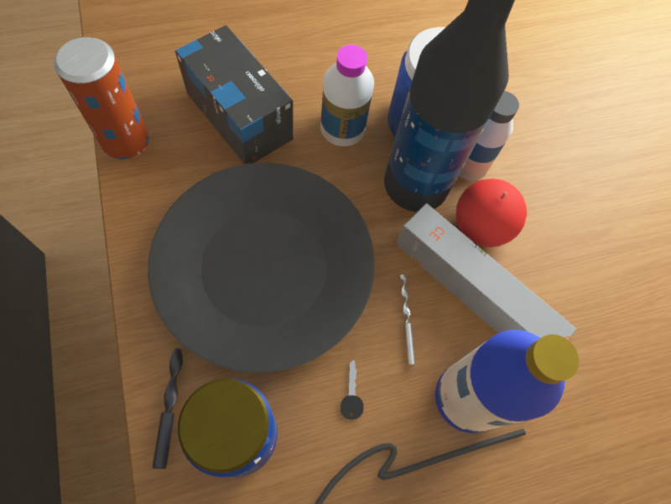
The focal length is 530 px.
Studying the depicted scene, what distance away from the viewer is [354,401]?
508mm

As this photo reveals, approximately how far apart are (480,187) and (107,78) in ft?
1.223

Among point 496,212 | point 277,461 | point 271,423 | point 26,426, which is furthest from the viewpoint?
point 26,426

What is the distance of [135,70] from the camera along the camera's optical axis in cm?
64.5

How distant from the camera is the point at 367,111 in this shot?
1.922 feet

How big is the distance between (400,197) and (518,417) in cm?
27.3

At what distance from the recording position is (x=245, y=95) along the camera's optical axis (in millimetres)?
554

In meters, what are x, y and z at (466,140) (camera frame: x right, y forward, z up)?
(0.117, 0.473, 0.099)

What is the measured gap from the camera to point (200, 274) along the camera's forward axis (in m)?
0.546

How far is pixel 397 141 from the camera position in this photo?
0.529 m

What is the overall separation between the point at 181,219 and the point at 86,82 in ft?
0.504

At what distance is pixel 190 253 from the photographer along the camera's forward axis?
55.0 centimetres

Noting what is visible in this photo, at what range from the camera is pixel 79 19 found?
61.66 inches

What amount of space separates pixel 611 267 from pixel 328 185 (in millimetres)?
324

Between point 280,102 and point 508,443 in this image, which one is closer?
point 508,443

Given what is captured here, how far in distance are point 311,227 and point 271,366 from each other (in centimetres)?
15.9

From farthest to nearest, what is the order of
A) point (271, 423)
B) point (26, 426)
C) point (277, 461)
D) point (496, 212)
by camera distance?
1. point (26, 426)
2. point (496, 212)
3. point (277, 461)
4. point (271, 423)

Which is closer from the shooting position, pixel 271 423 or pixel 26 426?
pixel 271 423

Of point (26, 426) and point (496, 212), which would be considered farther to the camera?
point (26, 426)

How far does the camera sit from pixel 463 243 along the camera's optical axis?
53.3 centimetres

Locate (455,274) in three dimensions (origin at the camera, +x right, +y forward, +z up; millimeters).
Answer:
(118, 527, -22)

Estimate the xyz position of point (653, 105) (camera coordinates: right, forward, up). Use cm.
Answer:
(40.6, 67.9, 18.7)

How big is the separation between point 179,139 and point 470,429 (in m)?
0.439
